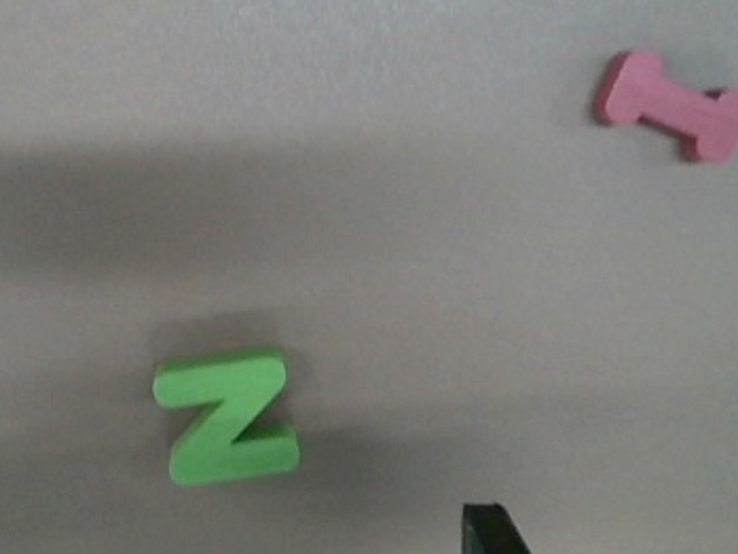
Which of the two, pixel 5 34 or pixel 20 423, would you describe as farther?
pixel 20 423

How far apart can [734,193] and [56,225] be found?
16.0 cm

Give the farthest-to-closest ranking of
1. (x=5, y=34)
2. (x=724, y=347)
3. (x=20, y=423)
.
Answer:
(x=724, y=347) → (x=20, y=423) → (x=5, y=34)

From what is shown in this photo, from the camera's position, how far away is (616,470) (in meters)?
0.217

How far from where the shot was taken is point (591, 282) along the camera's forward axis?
0.204m

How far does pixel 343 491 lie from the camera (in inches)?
8.23

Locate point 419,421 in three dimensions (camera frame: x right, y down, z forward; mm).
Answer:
(12, 35, 207)

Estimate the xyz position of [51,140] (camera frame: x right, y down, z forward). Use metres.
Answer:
(-0.072, -0.031, 0.177)

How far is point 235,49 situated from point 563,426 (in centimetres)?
12.2

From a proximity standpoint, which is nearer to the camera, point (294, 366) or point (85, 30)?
point (85, 30)

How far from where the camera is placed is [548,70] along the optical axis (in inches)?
7.45

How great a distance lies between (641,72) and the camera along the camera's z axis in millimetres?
185

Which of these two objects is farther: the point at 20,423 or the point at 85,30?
the point at 20,423

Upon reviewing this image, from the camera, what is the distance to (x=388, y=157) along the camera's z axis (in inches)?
7.44

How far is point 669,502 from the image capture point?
0.727ft

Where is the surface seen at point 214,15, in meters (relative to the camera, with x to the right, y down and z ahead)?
(-0.034, -0.058, 0.175)

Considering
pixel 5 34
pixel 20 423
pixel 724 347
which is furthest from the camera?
pixel 724 347

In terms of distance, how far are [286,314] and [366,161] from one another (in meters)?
0.041

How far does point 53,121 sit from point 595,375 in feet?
0.469

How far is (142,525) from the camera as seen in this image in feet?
0.669

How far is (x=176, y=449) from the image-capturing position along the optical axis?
0.635ft

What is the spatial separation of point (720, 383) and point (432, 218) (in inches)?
3.34

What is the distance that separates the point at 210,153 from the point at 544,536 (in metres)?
0.129
